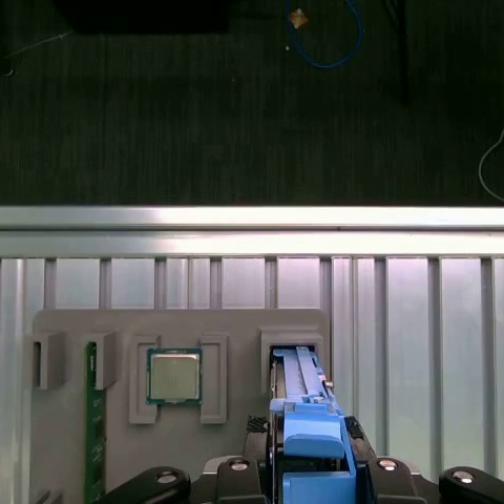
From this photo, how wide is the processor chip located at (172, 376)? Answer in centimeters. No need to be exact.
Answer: 4 centimeters.
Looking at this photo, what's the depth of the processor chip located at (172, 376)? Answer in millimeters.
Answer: 274 millimeters.
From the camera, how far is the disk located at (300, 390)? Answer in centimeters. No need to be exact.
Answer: 18 centimeters.
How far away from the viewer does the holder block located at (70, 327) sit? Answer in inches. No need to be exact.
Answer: 11 inches.
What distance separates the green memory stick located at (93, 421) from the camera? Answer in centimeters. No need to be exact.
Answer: 27 centimeters.
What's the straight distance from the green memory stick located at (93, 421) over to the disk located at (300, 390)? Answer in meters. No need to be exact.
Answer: 0.16 meters.
